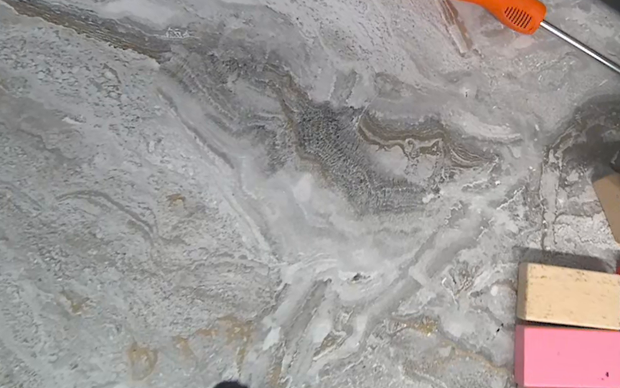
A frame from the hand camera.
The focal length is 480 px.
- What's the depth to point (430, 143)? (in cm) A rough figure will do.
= 29
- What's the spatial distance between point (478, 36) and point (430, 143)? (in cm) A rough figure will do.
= 8
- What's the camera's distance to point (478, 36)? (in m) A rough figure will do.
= 0.30
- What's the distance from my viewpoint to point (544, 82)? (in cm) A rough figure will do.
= 29
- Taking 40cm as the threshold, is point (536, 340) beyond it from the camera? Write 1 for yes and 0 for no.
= 0
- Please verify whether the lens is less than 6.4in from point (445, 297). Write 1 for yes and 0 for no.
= 0
